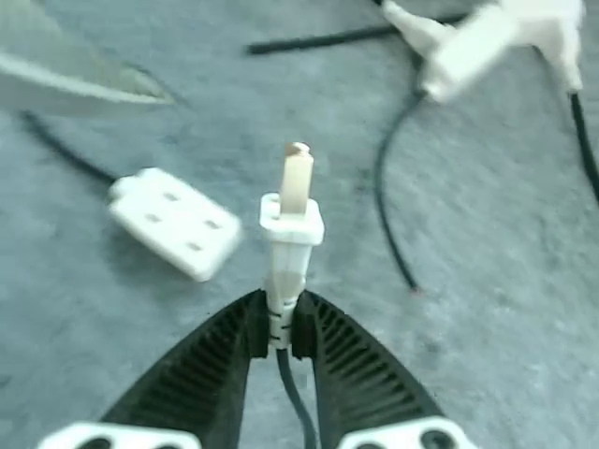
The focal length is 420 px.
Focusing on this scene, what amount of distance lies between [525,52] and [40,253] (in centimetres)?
28.0

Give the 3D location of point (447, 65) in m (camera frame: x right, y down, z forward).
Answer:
(0.068, -0.080, 0.211)

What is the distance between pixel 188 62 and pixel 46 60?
12.9 centimetres

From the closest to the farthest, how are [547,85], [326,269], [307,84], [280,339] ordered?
[280,339], [326,269], [307,84], [547,85]

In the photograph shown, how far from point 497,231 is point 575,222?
0.048 m

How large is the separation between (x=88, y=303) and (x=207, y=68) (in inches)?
4.93

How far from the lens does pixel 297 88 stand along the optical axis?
0.724ft

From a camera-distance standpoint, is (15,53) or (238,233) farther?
(238,233)

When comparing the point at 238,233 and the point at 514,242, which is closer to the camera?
the point at 238,233

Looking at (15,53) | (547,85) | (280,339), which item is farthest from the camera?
(547,85)

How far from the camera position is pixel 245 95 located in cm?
21.5

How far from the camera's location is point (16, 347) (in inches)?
6.80

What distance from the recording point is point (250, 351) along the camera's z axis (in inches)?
4.47

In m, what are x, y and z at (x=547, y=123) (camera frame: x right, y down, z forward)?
(0.136, -0.059, 0.244)

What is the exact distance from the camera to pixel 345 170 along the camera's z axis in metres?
0.215

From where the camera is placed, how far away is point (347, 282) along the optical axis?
201 mm

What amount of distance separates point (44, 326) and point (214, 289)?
7.0 cm

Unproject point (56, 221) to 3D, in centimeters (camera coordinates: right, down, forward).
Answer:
(-11.2, -0.2, 18.8)

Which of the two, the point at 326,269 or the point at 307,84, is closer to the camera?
the point at 326,269

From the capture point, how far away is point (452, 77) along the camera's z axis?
211 mm

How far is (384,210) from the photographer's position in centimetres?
20.9

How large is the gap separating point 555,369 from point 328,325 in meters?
0.156

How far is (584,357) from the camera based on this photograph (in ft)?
0.699
